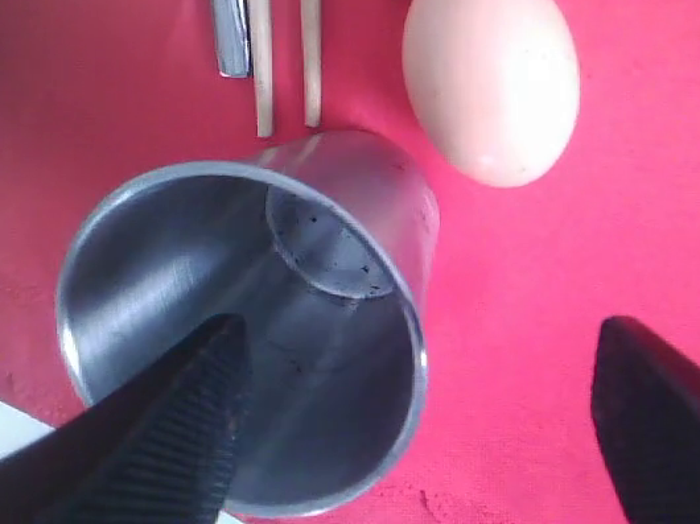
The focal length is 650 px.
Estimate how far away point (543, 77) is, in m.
0.146
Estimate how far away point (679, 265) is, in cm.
18.8
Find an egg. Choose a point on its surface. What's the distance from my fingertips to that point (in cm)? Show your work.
Where the fingertips would meet: at (428, 364), depth ≈ 12.0 cm
Egg: at (489, 49), depth ≈ 14.4 cm
Ahead = object depth - fingertip depth = 14.4 - 12.0 = 2.4 cm
Right of the fingertips ≈ 1.4 cm
Down from the fingertips ≈ -6.3 cm
Straight-line distance = √(ahead² + right² + down²) = √(2.4² + 1.4² + (-6.3)²) = 6.9 cm
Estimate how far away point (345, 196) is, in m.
0.127
